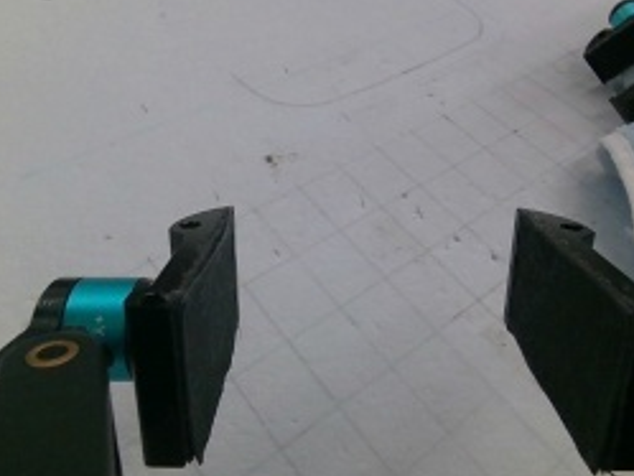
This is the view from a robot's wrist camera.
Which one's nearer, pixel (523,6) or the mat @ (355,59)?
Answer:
the mat @ (355,59)
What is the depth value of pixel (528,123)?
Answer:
~9.6 in
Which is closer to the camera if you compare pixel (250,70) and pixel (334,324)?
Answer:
pixel (334,324)
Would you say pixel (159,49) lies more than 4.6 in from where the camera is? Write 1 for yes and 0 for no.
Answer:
1
